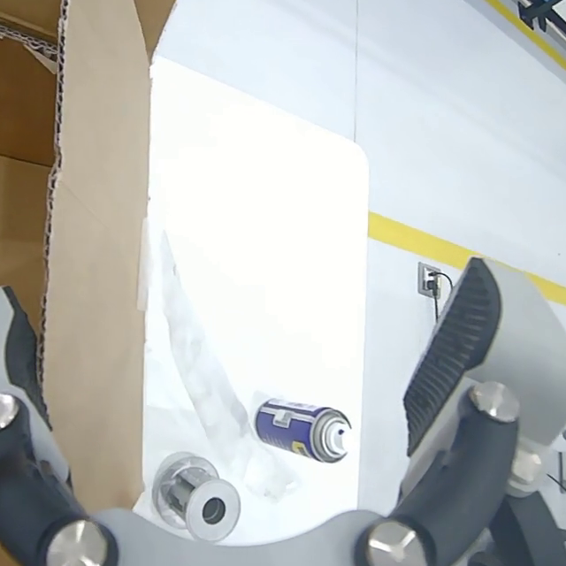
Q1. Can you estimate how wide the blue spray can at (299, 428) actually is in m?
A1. Just about 0.039 metres.

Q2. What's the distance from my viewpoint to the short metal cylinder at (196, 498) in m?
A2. Looks like 0.316 metres.

